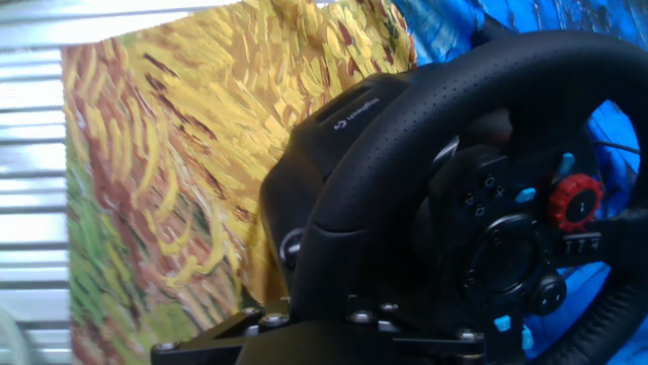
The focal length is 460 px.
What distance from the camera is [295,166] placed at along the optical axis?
416 mm

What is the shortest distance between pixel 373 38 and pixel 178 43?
22.7 cm

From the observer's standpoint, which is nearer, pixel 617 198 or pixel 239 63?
pixel 617 198

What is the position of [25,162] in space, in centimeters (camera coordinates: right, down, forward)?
(-33.5, -1.8, 51.1)

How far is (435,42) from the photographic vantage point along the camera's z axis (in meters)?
0.516

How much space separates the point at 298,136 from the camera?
0.433 m

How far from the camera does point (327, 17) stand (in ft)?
1.710

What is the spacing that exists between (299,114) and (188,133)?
0.124m

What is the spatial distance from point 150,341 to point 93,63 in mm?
325

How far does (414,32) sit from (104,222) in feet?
1.282

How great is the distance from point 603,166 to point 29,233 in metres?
0.593

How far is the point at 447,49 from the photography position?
20.19 inches

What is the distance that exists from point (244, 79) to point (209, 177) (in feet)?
0.394

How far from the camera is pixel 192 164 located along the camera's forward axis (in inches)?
19.57

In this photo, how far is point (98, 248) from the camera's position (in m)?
0.478

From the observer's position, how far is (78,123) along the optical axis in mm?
521

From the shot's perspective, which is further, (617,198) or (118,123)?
(118,123)

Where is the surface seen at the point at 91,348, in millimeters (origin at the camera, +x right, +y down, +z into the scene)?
(-230, 165, 450)

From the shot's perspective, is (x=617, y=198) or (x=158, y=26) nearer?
(x=617, y=198)

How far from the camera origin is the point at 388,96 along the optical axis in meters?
0.392

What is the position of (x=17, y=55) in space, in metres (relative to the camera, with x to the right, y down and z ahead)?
(-0.379, -0.151, 0.562)
